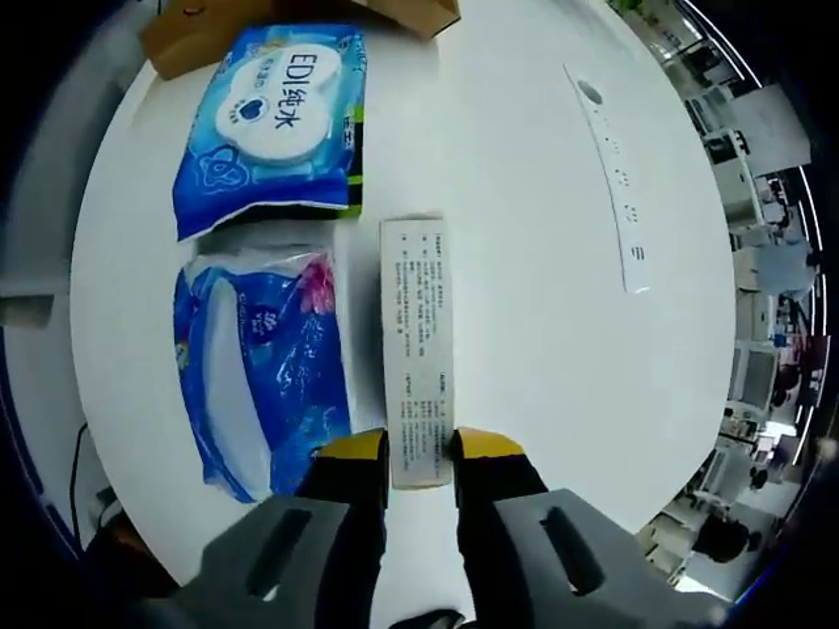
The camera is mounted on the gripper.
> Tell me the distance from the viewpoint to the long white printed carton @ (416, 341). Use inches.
4.1 inches
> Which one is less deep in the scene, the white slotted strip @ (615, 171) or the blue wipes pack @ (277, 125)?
the blue wipes pack
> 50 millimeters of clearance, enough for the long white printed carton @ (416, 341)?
yes
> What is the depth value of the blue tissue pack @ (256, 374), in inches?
3.9 inches
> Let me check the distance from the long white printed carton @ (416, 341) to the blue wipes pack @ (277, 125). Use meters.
0.138 meters
